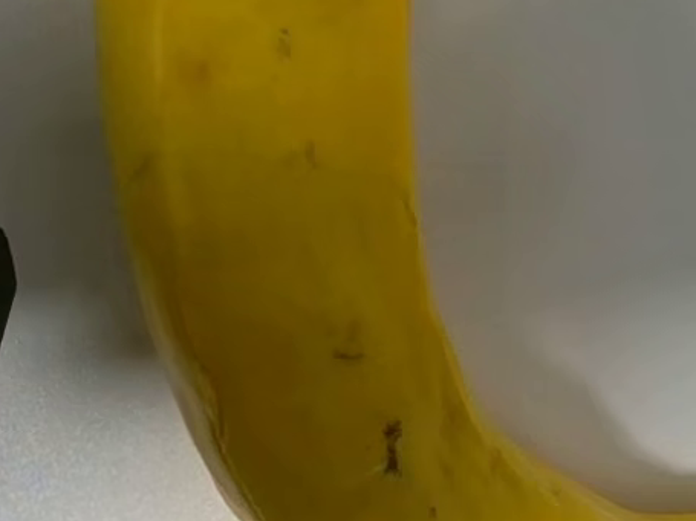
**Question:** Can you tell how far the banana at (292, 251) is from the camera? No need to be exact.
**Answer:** 4 in

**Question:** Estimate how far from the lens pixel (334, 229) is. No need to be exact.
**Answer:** 4 in

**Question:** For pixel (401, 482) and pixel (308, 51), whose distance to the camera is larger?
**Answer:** pixel (401, 482)

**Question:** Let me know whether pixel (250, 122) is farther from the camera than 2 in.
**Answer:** yes

